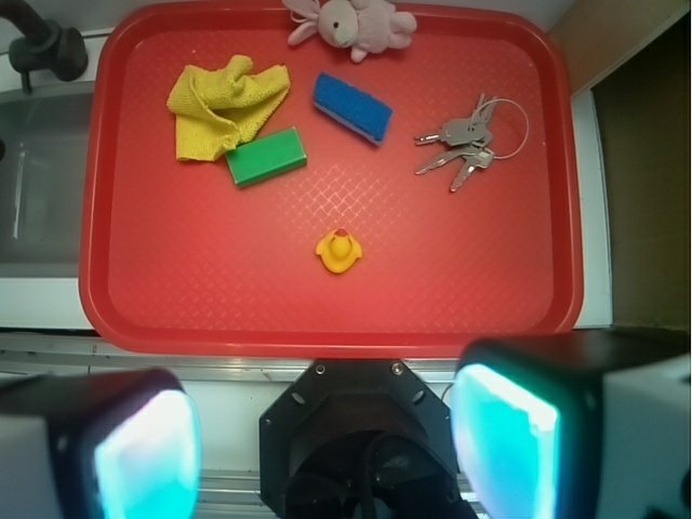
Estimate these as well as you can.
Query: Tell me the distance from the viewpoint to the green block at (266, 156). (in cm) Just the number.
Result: 27.9
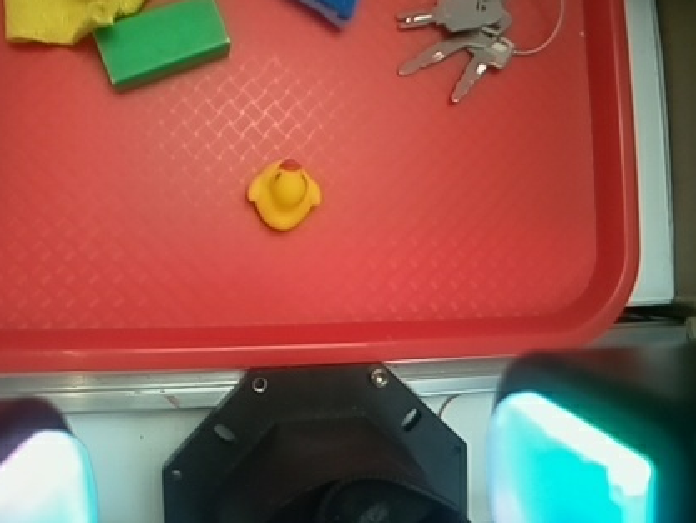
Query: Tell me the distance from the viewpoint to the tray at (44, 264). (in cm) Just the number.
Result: 24.6
